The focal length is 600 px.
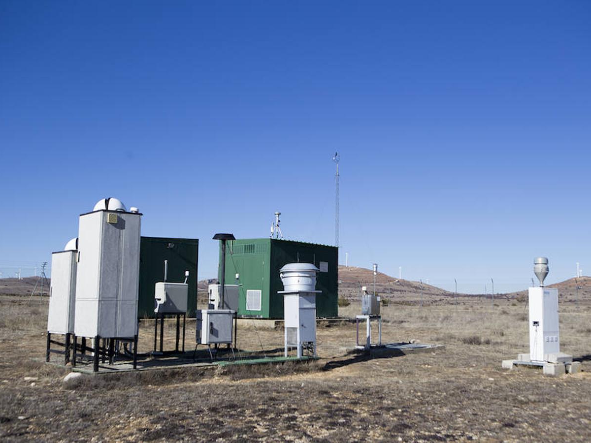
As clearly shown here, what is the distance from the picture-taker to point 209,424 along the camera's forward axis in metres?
8.00

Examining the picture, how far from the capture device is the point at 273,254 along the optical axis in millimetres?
25864

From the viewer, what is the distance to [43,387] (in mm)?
10586

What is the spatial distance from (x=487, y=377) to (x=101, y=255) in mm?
8450

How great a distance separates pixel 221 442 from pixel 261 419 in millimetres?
1296

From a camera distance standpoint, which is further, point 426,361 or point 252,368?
point 426,361

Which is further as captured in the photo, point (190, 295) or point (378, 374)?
point (190, 295)

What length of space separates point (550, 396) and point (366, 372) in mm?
4208

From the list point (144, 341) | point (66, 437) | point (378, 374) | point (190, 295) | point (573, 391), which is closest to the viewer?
point (66, 437)

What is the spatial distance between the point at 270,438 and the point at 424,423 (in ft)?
7.64

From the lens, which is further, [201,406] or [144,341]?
[144,341]

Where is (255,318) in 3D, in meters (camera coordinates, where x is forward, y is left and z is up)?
(25.64, 1.72, -4.18)

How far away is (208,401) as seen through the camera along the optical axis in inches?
373

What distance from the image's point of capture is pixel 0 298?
206ft

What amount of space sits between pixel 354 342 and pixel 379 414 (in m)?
12.0

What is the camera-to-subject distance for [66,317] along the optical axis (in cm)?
1314

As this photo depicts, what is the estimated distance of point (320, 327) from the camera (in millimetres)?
26702

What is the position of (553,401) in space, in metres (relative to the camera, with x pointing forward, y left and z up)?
(10.11, -4.40, -3.08)

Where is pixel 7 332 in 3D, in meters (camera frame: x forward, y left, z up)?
(21.35, 10.23, -3.95)

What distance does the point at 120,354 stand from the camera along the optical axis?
1292cm

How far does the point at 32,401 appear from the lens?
9.11 m

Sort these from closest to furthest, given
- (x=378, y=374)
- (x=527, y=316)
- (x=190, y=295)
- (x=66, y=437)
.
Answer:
(x=66, y=437), (x=378, y=374), (x=190, y=295), (x=527, y=316)

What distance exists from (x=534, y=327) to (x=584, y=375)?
1.47 metres
